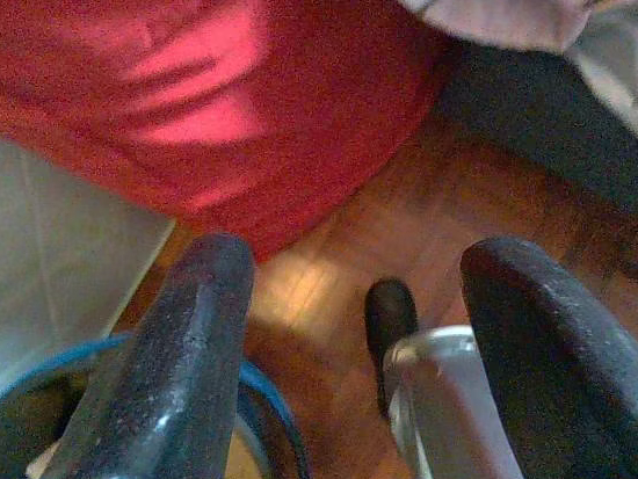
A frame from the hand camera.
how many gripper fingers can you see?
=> There are two gripper fingers in view.
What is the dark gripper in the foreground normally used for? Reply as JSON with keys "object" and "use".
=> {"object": "gripper", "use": "grasping and holding objects"}
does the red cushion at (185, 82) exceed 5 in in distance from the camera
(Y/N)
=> Y.
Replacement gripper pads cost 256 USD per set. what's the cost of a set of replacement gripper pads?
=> A set of replacement gripper pads costs 256 USD.
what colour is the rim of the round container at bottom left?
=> Blue
